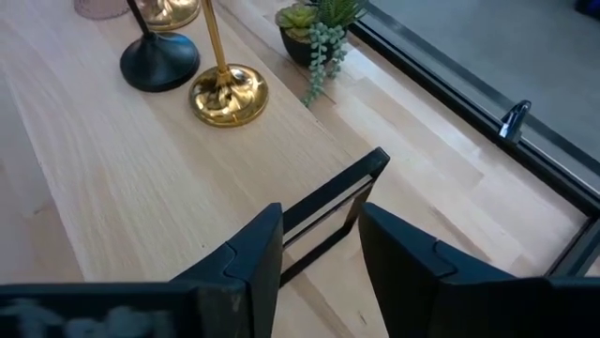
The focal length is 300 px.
Distance (the surface at <316, 81>, the surface at <447, 51>) ... 1.625 metres
viewer distance to the surface at <376, 120> ... 0.436 metres
the surface at <369, 98> depth from viewpoint ... 0.455 metres
